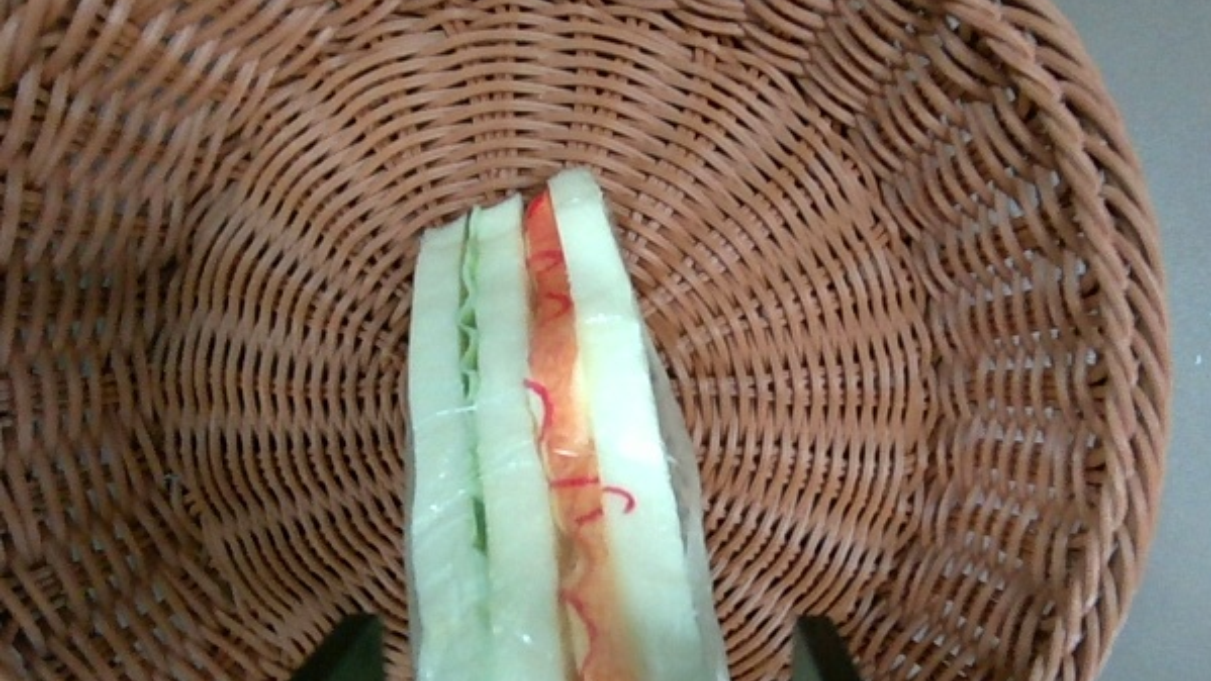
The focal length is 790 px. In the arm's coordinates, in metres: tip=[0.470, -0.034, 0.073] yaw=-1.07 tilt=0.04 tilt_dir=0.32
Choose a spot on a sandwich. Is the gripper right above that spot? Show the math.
Sandwich: pixel (556, 522)
Going straight down, the gripper lands at: (594, 639)
Error right in the picture ~ -0.005 m
Error up in the picture ~ 0.031 m
Picture right, in the arm's axes = (cos(yaw), sin(yaw)) = (cos(-1.07), sin(-1.07)) = (0.480, -0.877)
Picture up, in the arm's axes = (-sin(yaw), cos(yaw)) = (0.877, 0.480)
Move = error right * picture right + error up * picture up = -0.005 * (0.480, -0.877) + 0.031 * (0.877, 0.480) = (0.025, 0.019) m
New position = tip + move = (0.470, -0.034) + (0.025, 0.019) = (0.495, -0.015) m
Length of the move = sqrt(0.025**2 + 0.019**2) = 0.031 m
Lined up (within 0.02 m)? 0.031 >= 0.02, so no
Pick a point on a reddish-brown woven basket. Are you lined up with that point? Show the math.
Reddish-brown woven basket: pixel (910, 255)
Going straight down, the gripper lands at: (594, 639)
Error right in the picture ~ 0.084 m
Error up in the picture ~ 0.081 m
Picture right, in the arm's axes = (cos(yaw), sin(yaw)) = (cos(-1.07), sin(-1.07)) = (0.480, -0.877)
Picture up, in the arm's axes = (-sin(yaw), cos(yaw)) = (0.877, 0.480)
Move = error right * picture right + error up * picture up = 0.084 * (0.480, -0.877) + 0.081 * (0.877, 0.480) = (0.111, -0.035) m
New position = tip + move = (0.470, -0.034) + (0.111, -0.035) = (0.581, -0.069) m
Length of the move = sqrt(0.111**2 + (-0.035)**2) = 0.116 m
Lined up (within 0.02 m)? 0.116 >= 0.02, so no
